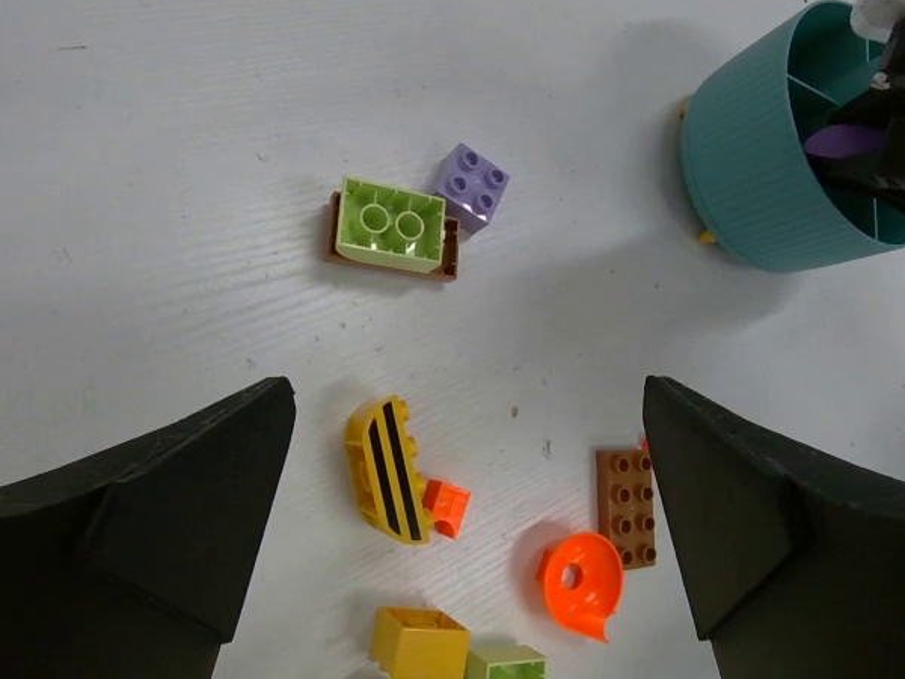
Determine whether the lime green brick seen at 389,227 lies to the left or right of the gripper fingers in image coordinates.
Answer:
Left
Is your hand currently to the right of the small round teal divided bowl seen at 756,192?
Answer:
Nope
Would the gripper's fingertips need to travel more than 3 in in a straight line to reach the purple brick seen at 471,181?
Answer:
Yep
